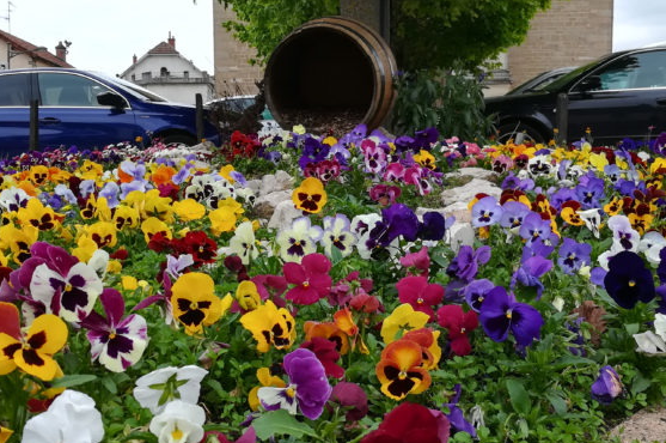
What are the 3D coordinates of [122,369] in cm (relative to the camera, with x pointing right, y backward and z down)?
(-47, -163, 33)

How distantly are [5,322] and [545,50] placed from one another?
3030cm

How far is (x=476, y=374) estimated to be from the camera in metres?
2.26

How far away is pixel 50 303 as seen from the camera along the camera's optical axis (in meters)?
1.60

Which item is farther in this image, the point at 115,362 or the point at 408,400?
the point at 408,400

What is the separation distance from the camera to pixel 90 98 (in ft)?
32.0

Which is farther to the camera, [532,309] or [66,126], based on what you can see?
[66,126]

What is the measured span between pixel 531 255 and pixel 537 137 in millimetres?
7225

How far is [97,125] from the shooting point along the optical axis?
954 cm

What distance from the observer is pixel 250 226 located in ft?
8.13

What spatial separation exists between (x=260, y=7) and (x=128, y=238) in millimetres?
13811

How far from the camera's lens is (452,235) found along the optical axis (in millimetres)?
3259

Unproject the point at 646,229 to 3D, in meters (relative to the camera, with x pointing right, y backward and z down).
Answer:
(1.44, -3.38, 0.04)

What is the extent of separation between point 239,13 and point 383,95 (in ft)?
38.3

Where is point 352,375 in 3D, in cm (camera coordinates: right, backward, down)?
(5, -201, 43)

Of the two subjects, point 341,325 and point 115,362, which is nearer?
point 115,362

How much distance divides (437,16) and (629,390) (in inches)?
384

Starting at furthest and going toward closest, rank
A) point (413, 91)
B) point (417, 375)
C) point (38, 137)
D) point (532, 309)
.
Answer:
point (38, 137) → point (413, 91) → point (532, 309) → point (417, 375)

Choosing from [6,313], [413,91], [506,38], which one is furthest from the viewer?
[506,38]

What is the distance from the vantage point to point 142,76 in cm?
6723

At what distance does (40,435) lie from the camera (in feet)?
4.02

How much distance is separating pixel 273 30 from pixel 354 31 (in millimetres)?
8917

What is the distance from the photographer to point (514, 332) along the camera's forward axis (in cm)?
207
